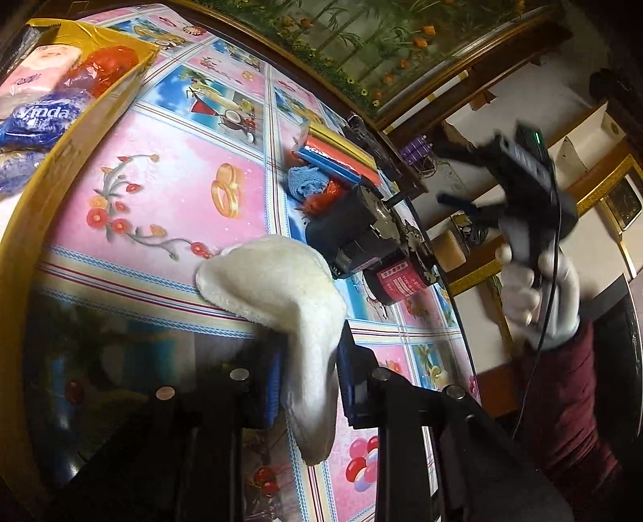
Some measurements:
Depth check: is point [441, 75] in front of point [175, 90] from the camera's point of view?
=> No
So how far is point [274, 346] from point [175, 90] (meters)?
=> Approximately 0.239 m
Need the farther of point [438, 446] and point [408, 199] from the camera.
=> Point [408, 199]
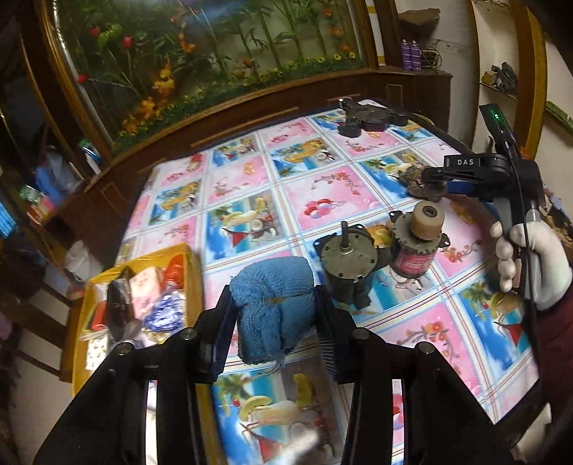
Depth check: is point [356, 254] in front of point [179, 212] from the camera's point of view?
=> Yes
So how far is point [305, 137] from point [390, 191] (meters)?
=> Approximately 0.273 m
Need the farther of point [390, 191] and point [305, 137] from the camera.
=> Point [305, 137]
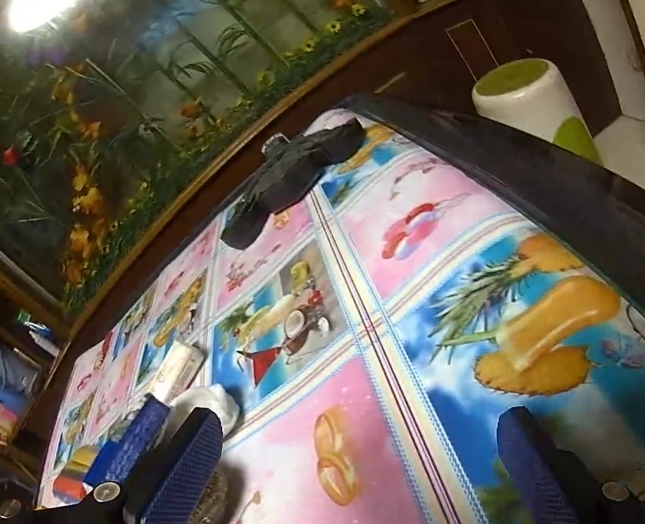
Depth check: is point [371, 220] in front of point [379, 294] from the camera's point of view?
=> No
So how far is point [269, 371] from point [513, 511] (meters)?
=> Approximately 0.181 m
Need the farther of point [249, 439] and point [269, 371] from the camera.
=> Point [269, 371]
